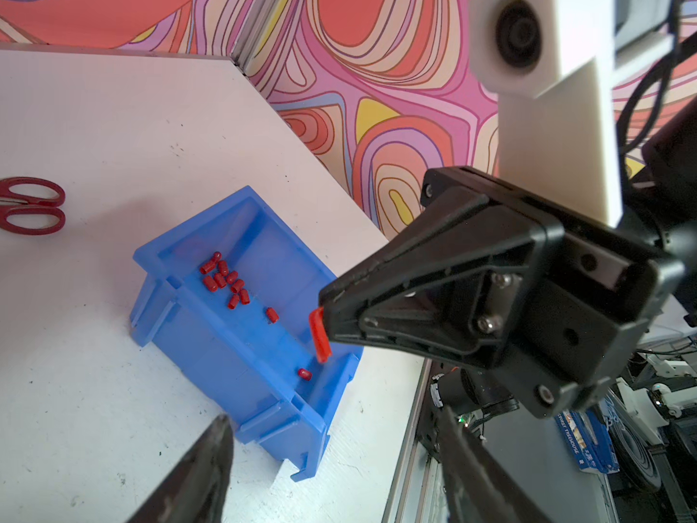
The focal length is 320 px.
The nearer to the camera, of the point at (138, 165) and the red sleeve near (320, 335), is the red sleeve near (320, 335).
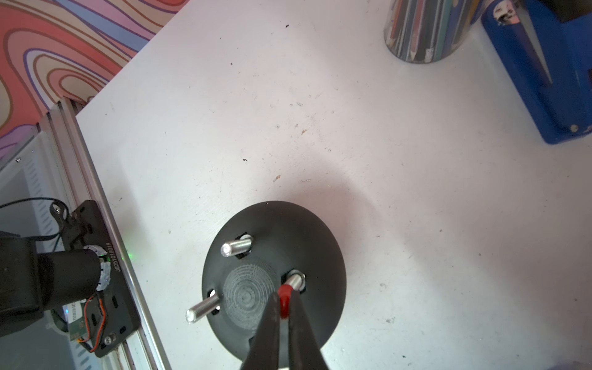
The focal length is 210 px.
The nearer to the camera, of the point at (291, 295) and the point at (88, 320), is the point at (291, 295).
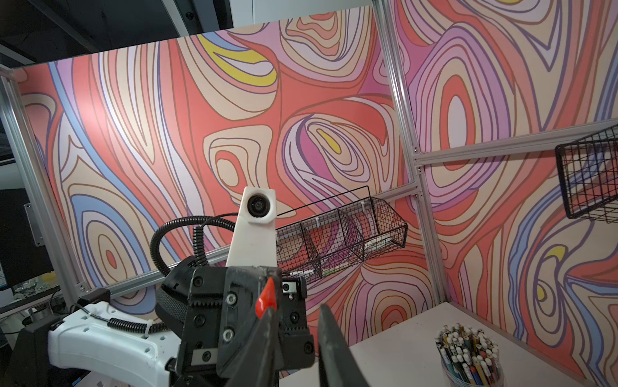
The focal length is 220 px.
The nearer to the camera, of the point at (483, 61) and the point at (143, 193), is the point at (483, 61).
